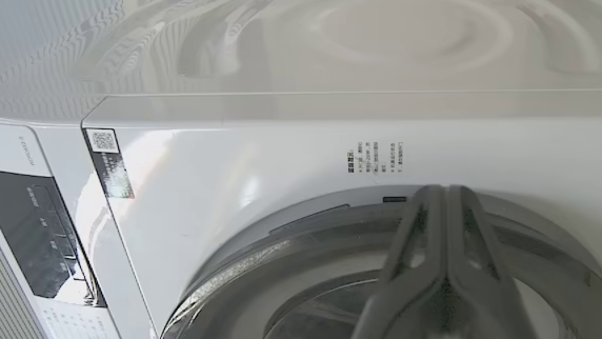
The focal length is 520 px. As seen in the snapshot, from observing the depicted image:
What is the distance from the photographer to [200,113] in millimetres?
416

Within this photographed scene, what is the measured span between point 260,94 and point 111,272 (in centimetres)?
21.3

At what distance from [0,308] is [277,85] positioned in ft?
6.111

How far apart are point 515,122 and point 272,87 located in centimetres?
19.8

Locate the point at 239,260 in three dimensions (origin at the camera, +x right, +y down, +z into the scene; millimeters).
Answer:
(-44, 69, 426)

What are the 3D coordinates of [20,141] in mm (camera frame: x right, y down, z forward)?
(-204, -23, 438)

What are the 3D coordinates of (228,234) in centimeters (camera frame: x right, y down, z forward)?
(-5.6, 5.3, 46.2)

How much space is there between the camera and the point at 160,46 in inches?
20.51

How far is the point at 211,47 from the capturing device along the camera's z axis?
0.512 meters

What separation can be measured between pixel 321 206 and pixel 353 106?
0.083 m

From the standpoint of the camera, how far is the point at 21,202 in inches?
18.98

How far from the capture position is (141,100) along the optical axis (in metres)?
0.438

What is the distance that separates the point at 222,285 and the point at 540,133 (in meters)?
0.280

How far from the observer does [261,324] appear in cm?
52.8

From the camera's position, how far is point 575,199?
404 mm

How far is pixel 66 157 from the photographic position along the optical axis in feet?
1.437

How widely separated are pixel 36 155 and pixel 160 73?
0.359 feet

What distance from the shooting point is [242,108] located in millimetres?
415
